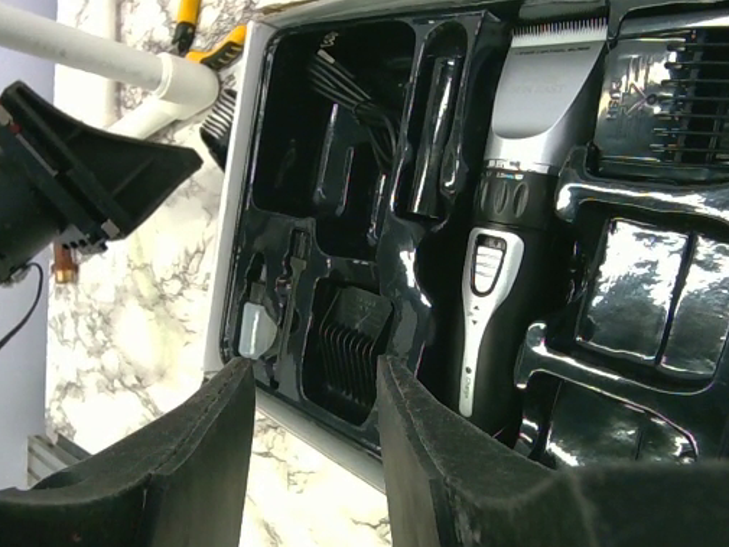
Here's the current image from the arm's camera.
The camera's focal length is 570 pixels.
How much more distant than the spot at pixel (576,35) is the spot at pixel (147,315)? Answer: 0.308 meters
Guess how far the tray at (651,305) is from the lens. Answer: 0.187 meters
At what distance from the camera does the spot at pixel (318,129) appear? Answer: 0.332 meters
Am I right that the slim black clipper at (507,231) is closer to the camera than the spot at pixel (361,537), or not? (yes/no) Answer: Yes
If I'm looking through this camera, how far away is the spot at pixel (710,259)? Answer: 0.175 meters
Is the spot at pixel (305,339) or is the spot at pixel (130,377) the farther one from the camera? Answer: The spot at pixel (130,377)
